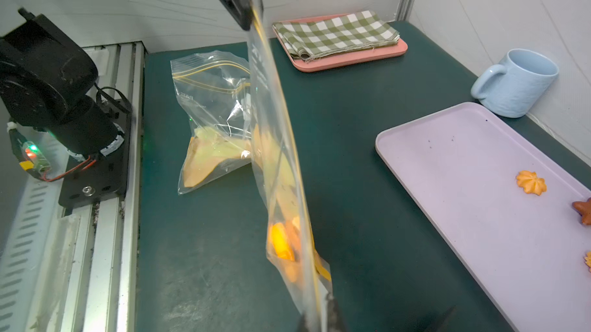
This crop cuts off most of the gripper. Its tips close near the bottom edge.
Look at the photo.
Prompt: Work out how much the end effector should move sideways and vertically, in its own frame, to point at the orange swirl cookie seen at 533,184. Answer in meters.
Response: 0.342 meters to the right and 0.062 meters down

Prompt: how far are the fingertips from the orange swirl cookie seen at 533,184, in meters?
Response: 0.434 meters

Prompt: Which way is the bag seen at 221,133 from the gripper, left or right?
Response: Left

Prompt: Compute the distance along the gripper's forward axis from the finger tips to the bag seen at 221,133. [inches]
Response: 11.6 inches

